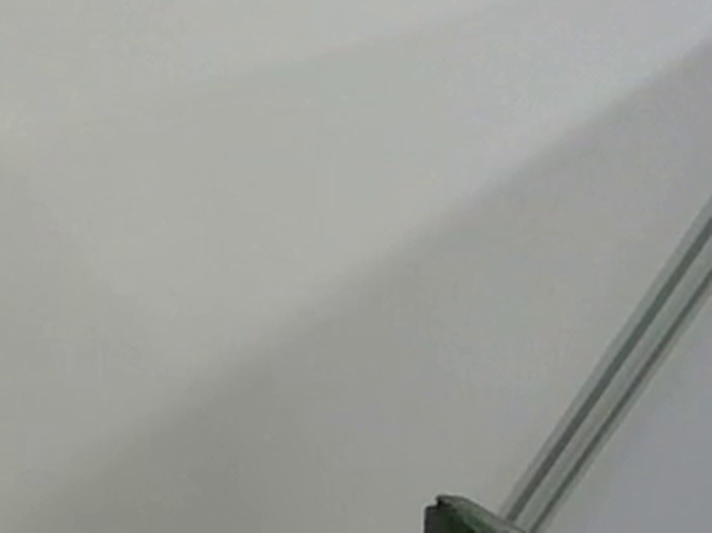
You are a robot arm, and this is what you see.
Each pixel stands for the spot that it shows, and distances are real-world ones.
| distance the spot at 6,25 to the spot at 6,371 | 228 mm. |
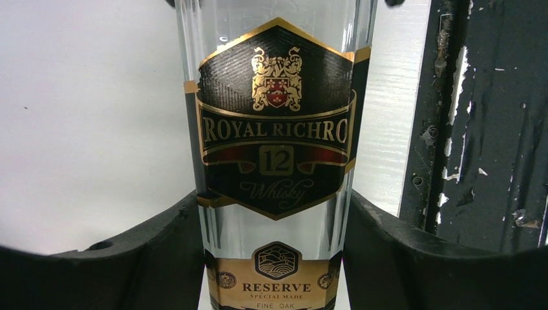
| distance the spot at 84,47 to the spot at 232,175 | 208 mm. |
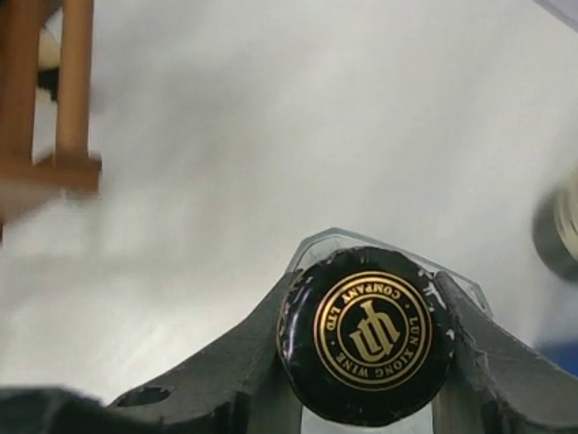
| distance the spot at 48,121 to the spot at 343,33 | 219 mm. |
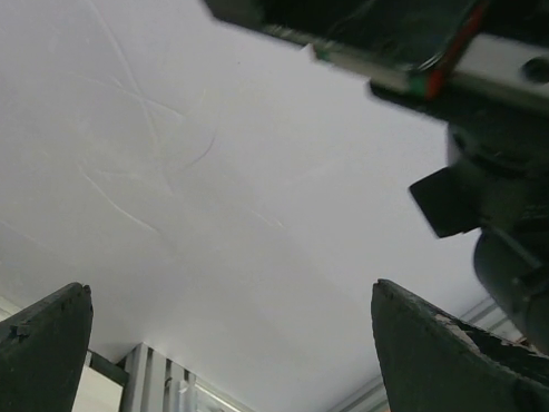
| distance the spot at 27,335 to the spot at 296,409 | 632 mm. |
